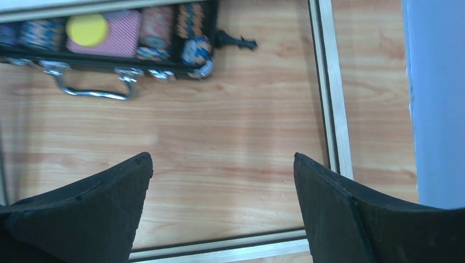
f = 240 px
The real-world width of the yellow disc is close to 2.1 inches.
